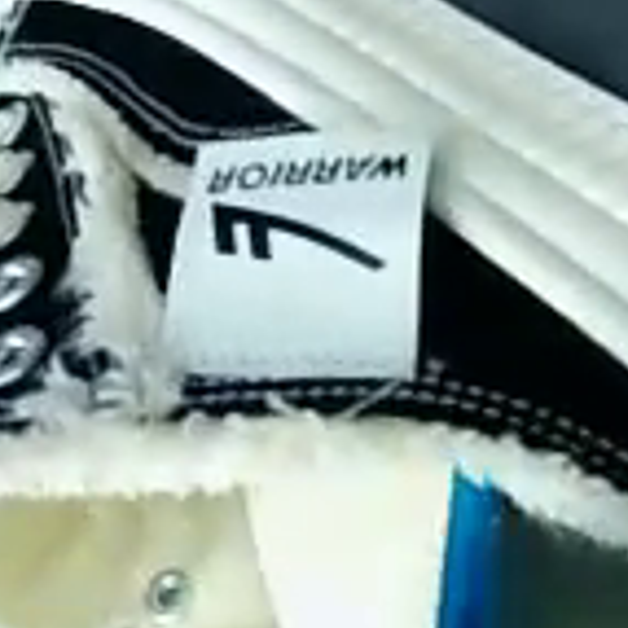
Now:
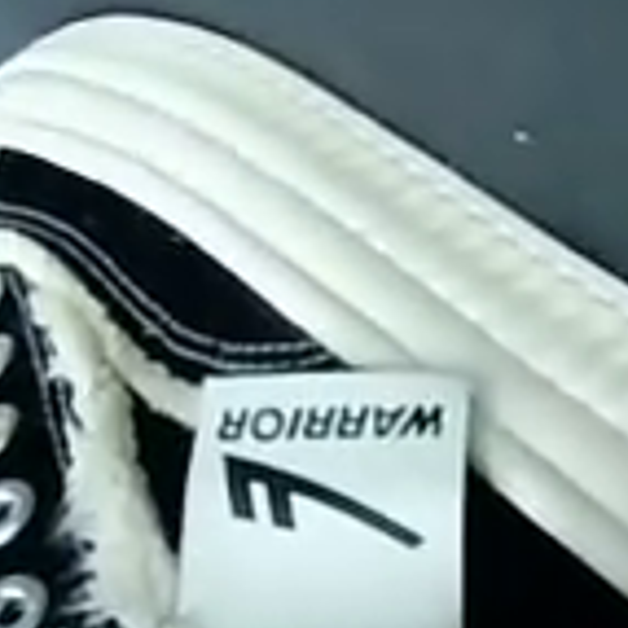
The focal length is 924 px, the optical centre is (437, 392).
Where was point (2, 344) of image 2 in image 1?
[24, 158]
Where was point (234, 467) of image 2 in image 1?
[220, 213]
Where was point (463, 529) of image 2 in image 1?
[420, 258]
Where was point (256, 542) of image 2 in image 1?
[235, 273]
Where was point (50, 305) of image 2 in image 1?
[69, 116]
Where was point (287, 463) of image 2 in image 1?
[267, 205]
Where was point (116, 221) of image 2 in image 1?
[129, 43]
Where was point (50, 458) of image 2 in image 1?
[59, 234]
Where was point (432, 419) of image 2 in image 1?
[397, 165]
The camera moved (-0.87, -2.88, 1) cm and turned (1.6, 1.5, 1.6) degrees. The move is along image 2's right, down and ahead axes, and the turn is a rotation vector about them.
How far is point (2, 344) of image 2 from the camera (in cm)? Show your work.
In image 1: (24, 158)
Lens distortion: too large to triangulate
Depth by eye ≈ 14.2 cm
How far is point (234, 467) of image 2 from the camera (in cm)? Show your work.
In image 1: (220, 213)
Lens distortion: too large to triangulate
Depth by eye ≈ 11.2 cm
